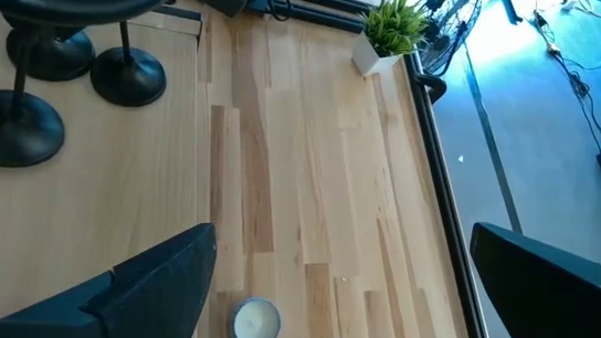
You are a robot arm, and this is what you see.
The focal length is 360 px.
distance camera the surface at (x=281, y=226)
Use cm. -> 52.8 cm
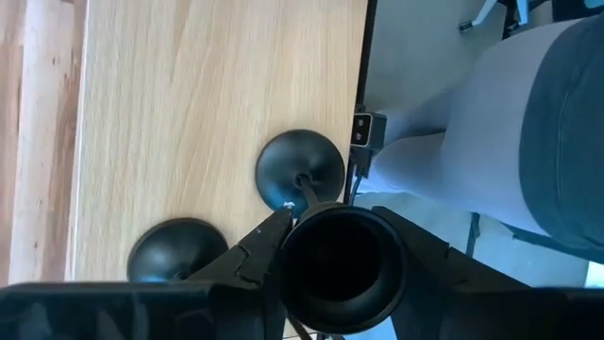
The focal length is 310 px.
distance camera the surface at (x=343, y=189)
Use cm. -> 27.3 cm
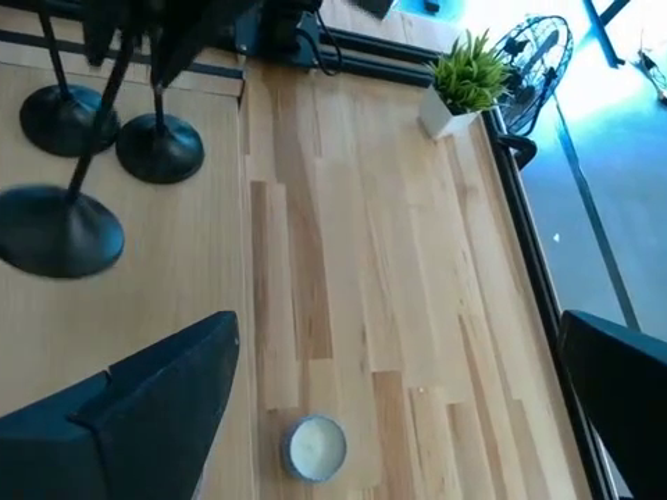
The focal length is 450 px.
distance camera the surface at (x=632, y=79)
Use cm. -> 277.8 cm
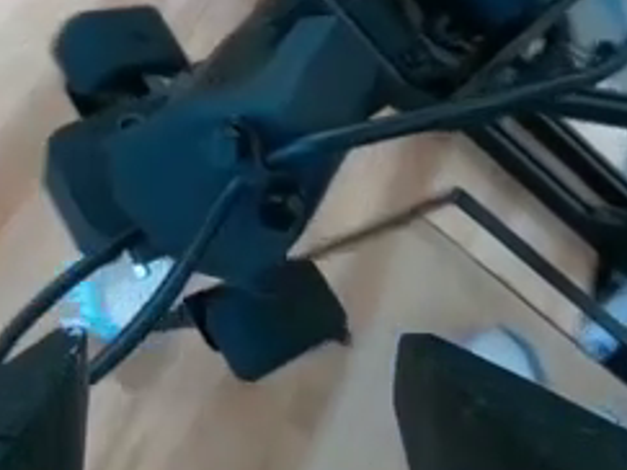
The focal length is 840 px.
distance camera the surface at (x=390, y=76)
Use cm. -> 27.7 cm
